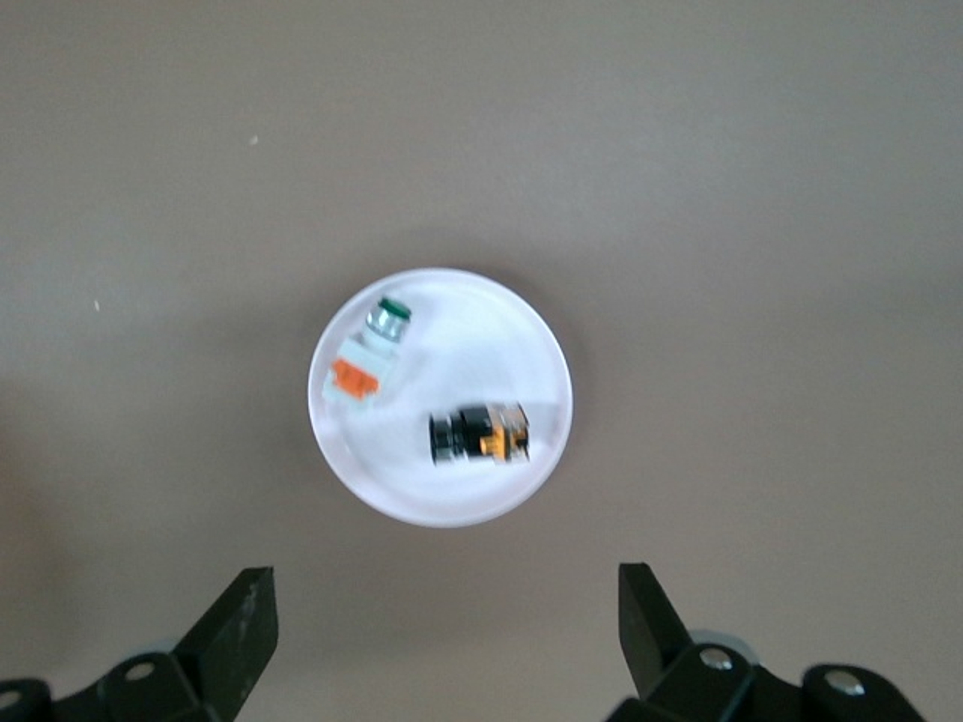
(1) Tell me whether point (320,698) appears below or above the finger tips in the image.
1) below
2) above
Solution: 1) below
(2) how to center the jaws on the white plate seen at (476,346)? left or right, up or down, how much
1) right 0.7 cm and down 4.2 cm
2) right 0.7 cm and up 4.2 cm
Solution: 2) right 0.7 cm and up 4.2 cm
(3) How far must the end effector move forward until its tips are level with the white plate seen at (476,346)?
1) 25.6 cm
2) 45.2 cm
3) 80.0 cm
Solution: 1) 25.6 cm
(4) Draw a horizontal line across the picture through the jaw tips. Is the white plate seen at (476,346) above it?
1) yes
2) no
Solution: 1) yes
